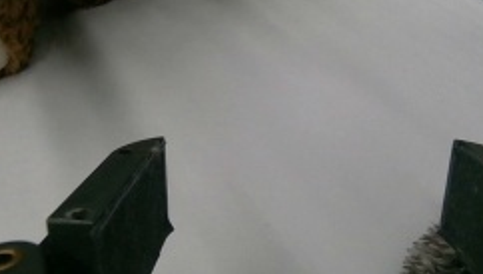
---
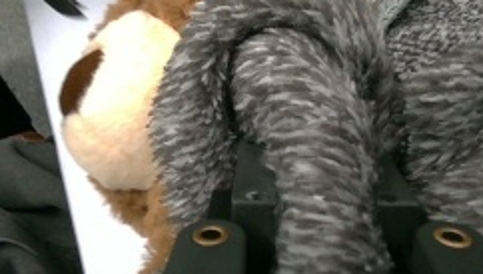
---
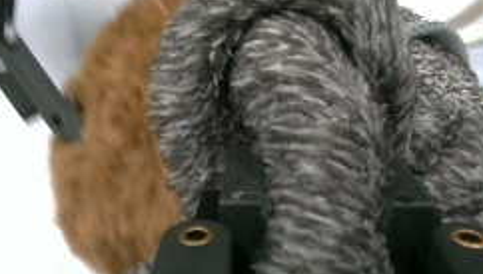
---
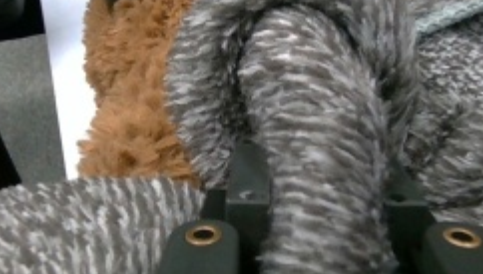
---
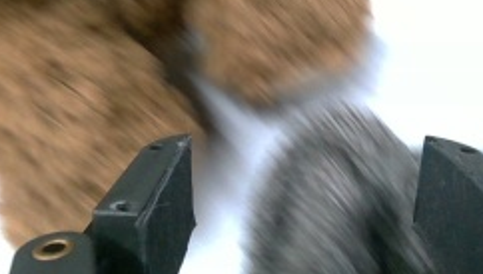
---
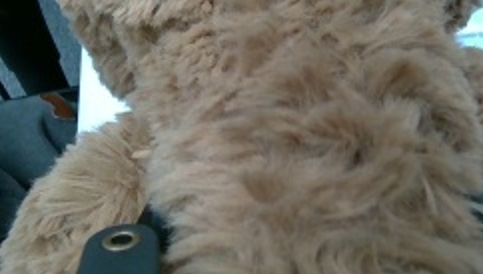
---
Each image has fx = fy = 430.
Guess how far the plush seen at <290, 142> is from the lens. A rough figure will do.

7 cm

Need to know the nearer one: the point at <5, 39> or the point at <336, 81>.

the point at <336, 81>

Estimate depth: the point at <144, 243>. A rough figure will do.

7 cm

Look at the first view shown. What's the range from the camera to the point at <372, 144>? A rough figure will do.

18 cm

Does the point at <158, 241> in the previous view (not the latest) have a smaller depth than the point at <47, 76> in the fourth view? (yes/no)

yes

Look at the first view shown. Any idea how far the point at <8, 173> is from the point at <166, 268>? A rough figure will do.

10 cm

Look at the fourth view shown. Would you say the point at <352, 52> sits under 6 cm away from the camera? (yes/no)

no

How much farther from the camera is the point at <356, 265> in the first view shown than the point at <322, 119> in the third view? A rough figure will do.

7 cm

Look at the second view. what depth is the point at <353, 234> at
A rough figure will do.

7 cm

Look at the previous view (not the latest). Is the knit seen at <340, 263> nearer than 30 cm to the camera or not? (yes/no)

yes

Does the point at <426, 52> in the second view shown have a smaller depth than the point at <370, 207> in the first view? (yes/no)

yes

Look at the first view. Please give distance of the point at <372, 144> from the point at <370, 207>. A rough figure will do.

3 cm

